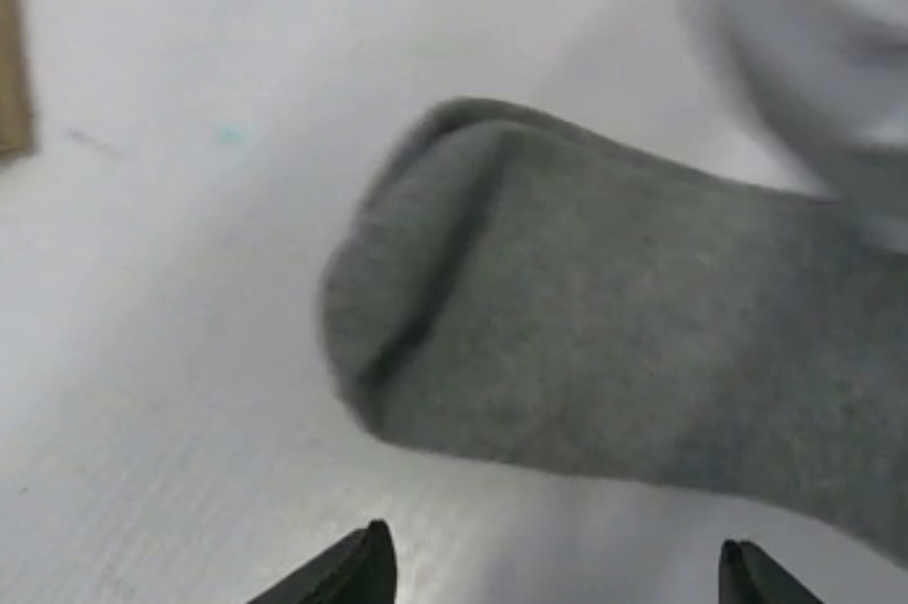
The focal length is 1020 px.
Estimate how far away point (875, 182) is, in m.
0.12
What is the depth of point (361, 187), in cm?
25.6
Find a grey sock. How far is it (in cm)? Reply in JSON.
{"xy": [556, 302], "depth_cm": 24.6}
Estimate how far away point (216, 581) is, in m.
0.24
